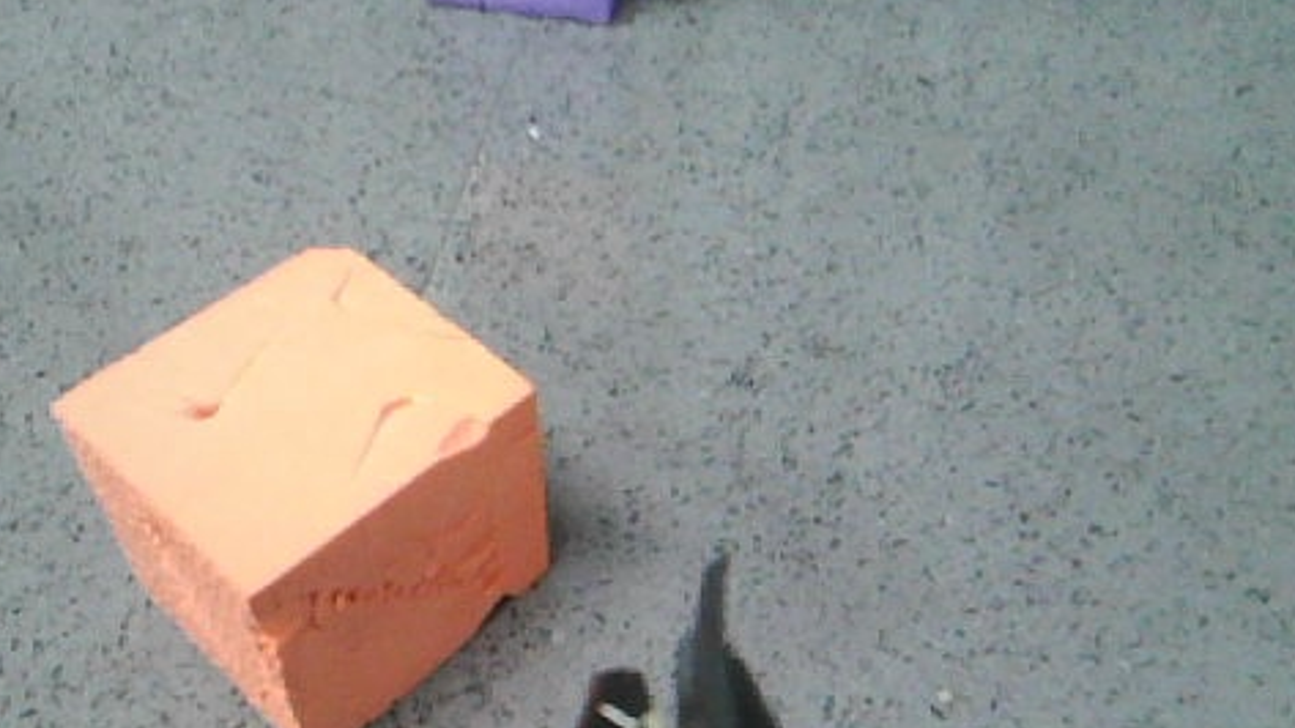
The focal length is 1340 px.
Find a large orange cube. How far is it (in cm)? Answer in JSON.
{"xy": [313, 461], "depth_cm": 23.3}
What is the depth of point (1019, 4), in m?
0.436
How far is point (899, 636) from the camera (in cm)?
28.0
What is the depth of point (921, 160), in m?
0.383
